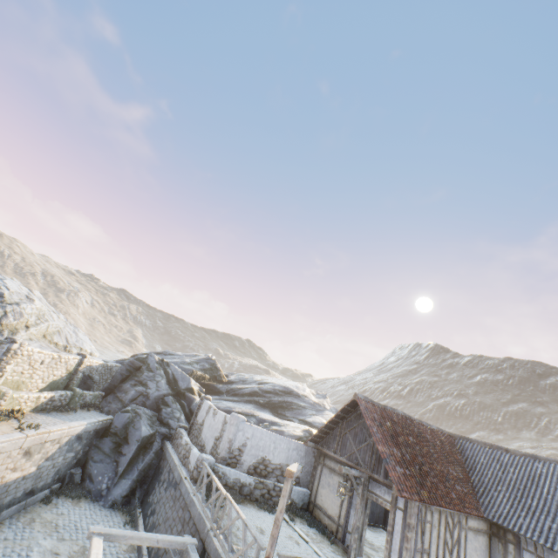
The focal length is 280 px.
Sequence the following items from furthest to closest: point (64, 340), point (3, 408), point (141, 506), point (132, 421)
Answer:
1. point (64, 340)
2. point (132, 421)
3. point (141, 506)
4. point (3, 408)

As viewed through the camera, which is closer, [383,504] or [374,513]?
[383,504]

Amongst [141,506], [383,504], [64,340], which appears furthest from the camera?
[64,340]

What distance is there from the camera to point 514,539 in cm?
1141

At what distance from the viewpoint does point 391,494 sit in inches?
434

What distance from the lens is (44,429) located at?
1262cm

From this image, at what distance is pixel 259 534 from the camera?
34.2 feet

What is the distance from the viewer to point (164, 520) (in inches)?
495

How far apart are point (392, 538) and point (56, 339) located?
88.7 ft

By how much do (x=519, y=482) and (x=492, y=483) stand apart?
1043mm

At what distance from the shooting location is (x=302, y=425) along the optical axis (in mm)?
24578

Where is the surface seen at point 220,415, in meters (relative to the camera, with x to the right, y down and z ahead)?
(-3.38, 7.84, 16.03)

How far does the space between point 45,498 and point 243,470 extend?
9786mm

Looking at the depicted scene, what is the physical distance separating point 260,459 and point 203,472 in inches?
135

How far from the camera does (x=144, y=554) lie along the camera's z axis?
11.9 meters

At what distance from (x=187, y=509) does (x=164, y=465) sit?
578 centimetres

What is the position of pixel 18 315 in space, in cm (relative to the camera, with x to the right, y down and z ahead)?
(-1879, 261, 2014)

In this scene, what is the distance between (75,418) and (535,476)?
76.9 ft

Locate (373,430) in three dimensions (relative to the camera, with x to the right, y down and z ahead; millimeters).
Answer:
(4056, 6485, 11961)

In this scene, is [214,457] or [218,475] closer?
[218,475]

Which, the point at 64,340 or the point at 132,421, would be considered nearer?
the point at 132,421

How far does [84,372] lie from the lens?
19.6m

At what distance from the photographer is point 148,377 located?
2134cm
